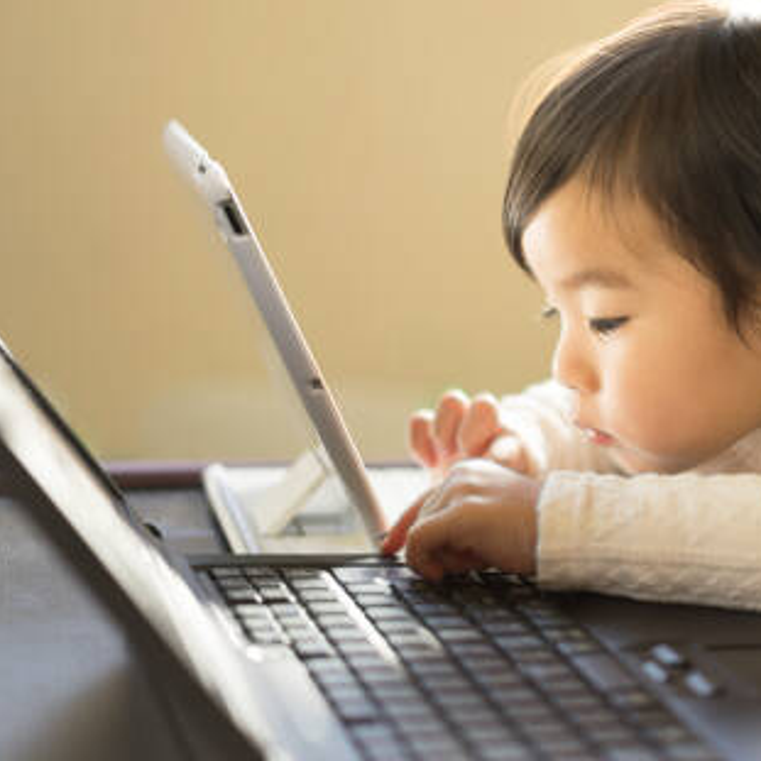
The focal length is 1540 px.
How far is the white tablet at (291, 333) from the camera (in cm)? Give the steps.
Edges: (177, 121), (386, 538)
Actual size ≈ 25.7 cm
Apparent size = √((386 − 177)² + (538 − 121)²) = 466 px
Depth = focal length × actual size ÷ apparent size = 1540 × 25.7 ÷ 466 = 84.9 cm
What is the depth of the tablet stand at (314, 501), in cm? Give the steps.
Edges: (201, 486), (426, 486)
Actual size ≈ 12.8 cm
Apparent size = 426 − 201 = 225 px
Depth = focal length × actual size ÷ apparent size = 1540 × 12.8 ÷ 225 = 87.6 cm
